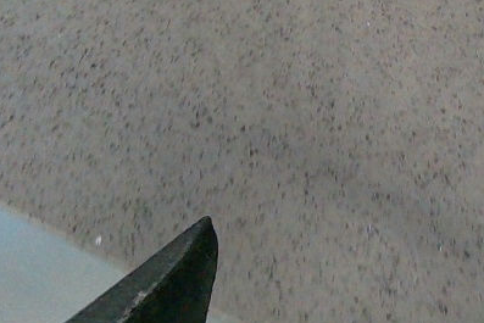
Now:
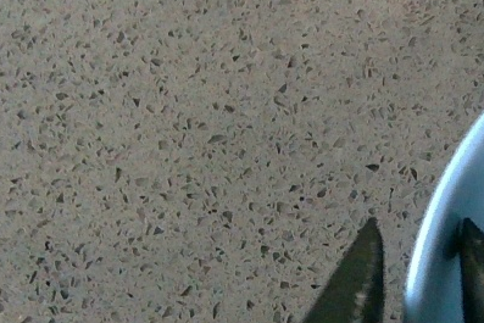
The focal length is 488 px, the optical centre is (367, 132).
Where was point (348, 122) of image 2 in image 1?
out of view
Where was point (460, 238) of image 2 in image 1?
on the gripper
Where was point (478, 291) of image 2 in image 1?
on the gripper
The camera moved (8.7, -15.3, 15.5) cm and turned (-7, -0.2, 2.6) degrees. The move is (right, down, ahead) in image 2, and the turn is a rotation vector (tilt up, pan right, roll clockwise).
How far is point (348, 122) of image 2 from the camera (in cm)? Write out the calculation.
Same point in image 1: out of view, so can't triangulate
Estimated depth ~ 14.0 cm
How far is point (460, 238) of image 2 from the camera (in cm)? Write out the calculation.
Same point in image 1: it moves with the camera, so can't triangulate
Estimated depth ~ 9.6 cm
